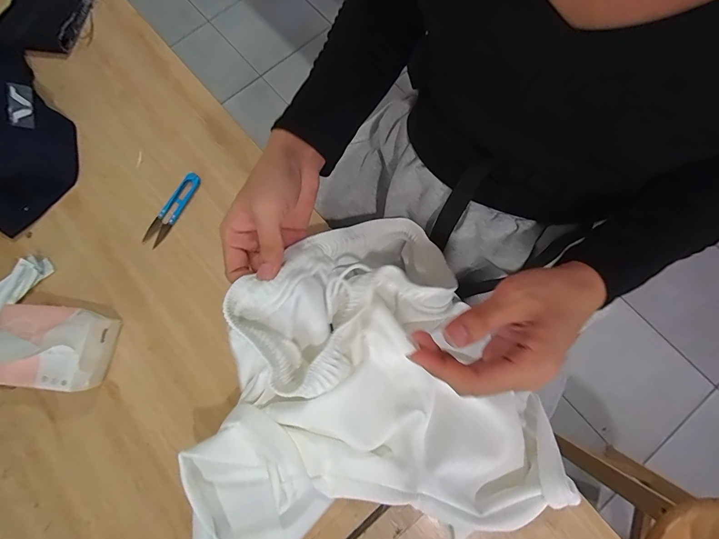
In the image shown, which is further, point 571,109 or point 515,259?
point 515,259

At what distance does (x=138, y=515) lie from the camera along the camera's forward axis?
16.67 inches

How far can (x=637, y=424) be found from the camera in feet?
3.899

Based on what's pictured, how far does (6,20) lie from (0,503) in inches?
28.60

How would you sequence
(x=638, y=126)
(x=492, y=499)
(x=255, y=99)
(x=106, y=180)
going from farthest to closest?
(x=255, y=99) → (x=106, y=180) → (x=492, y=499) → (x=638, y=126)

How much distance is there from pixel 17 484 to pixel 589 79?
2.593 feet

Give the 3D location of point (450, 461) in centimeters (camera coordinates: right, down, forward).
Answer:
(10.0, 21.3, 38.7)

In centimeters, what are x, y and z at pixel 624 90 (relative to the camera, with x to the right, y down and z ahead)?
(24.1, -16.3, 31.9)

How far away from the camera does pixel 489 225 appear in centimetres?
40.0

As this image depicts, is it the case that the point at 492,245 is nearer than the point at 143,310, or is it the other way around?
the point at 492,245

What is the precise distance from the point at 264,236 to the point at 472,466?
33.4cm

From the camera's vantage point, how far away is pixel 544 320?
0.828ft

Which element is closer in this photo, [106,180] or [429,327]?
[429,327]

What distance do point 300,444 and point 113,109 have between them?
58.2 centimetres

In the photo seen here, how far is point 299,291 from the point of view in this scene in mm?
328

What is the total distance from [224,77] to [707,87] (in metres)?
1.622

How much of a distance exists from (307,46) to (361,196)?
1.436 m

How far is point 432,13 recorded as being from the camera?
34.3 centimetres

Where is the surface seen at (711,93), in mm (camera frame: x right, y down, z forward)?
(283, -141, 281)

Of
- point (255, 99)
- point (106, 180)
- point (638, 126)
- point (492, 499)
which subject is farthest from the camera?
point (255, 99)

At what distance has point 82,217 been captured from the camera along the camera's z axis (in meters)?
0.516

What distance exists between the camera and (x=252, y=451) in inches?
15.34

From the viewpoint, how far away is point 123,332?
1.551 ft
